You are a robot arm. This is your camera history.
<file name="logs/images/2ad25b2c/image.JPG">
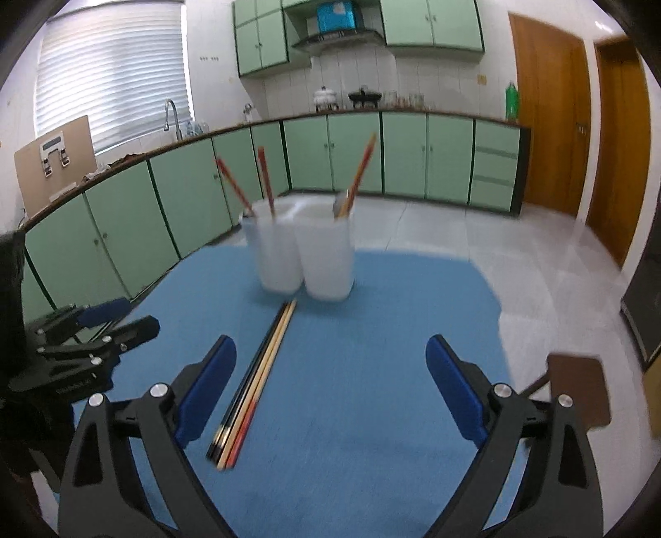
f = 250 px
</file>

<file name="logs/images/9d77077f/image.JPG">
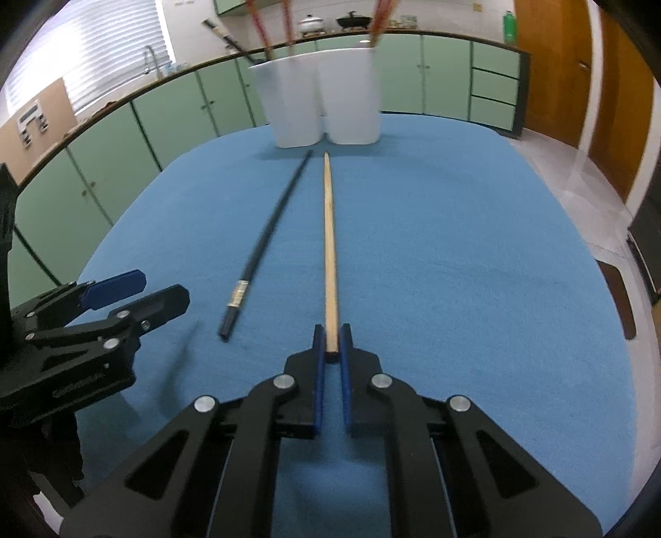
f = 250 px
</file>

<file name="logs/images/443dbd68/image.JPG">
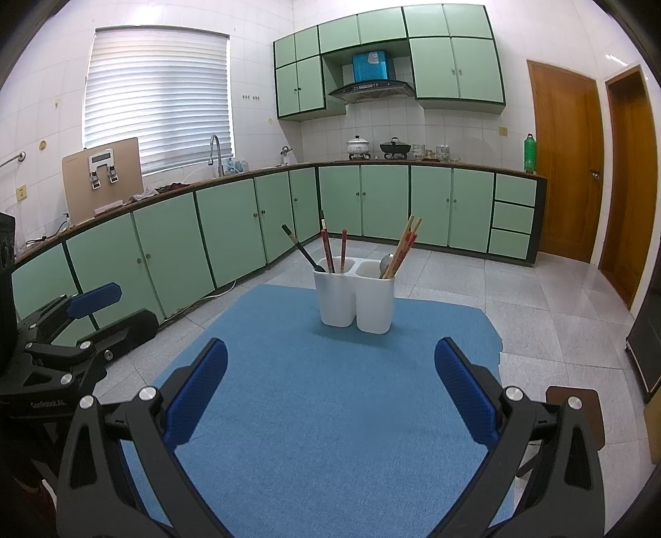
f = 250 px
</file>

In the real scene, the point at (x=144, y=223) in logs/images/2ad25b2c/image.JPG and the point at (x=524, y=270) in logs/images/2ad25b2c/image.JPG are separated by 215.6 cm, point to point.
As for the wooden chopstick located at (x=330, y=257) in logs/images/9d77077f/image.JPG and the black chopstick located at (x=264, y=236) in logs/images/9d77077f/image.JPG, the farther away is the black chopstick.
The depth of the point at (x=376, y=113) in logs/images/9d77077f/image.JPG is 24.8 cm.
